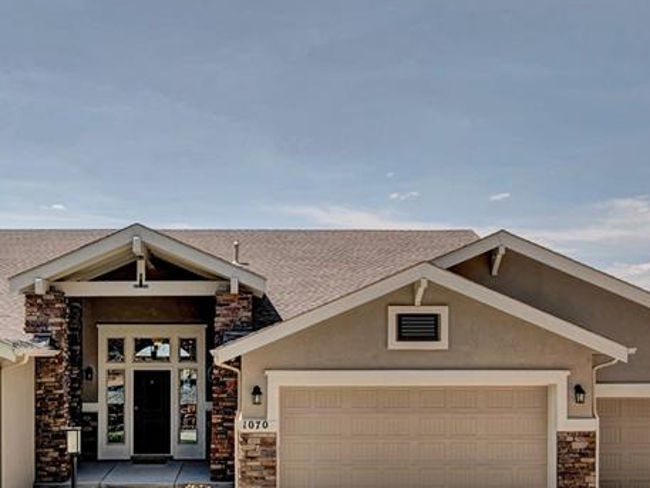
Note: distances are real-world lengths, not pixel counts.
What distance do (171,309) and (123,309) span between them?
1.10 metres

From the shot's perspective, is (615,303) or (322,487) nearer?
(322,487)

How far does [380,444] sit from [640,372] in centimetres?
552

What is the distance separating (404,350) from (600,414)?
15.2 feet

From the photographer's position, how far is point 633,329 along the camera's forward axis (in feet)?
45.5

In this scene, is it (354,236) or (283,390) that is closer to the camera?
(283,390)

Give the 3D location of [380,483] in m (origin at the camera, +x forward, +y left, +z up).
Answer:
(11.29, -0.93, -4.04)

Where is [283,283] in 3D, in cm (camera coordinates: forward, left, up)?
(1606, 100, -98)

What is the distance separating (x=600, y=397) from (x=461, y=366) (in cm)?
357

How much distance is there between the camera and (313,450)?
11.2 m

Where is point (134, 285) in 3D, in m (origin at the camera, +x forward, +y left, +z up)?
(13.16, 3.76, -0.82)

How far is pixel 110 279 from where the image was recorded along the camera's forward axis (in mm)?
13760

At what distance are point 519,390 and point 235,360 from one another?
493 cm

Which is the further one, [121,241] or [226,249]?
[226,249]

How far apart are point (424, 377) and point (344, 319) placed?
162 centimetres

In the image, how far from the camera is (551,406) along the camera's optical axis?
11.8 m

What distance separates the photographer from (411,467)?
37.4 ft

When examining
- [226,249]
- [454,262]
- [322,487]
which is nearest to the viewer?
[322,487]

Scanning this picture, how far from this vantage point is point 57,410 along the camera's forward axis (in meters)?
13.0

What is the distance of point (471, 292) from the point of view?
463 inches

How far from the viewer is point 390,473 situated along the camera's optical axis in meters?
11.3

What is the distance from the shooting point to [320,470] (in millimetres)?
11207

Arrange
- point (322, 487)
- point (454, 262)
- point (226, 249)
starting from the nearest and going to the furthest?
point (322, 487), point (454, 262), point (226, 249)
